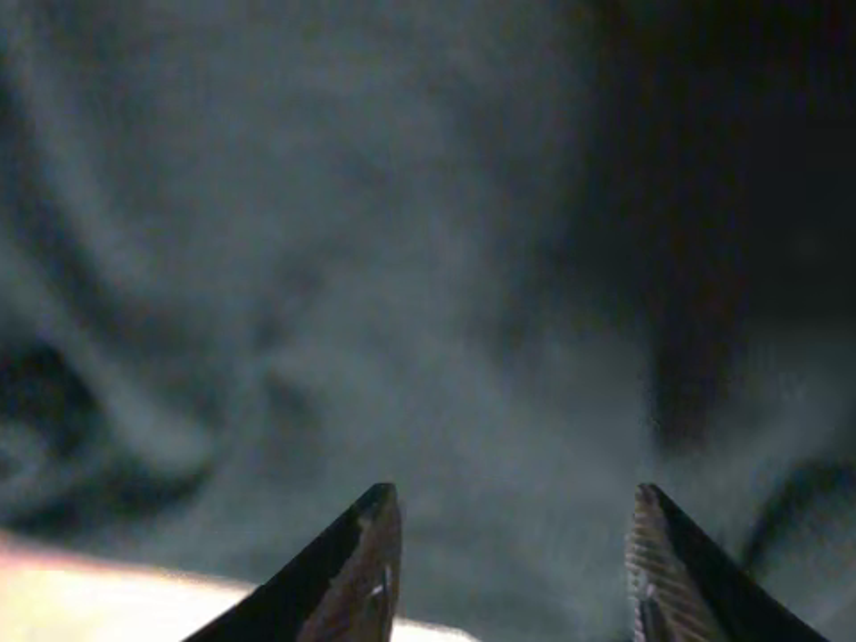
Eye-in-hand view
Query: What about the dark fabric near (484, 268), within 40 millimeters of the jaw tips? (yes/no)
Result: No
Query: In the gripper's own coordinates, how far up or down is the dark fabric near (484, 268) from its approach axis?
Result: 27 millimeters up
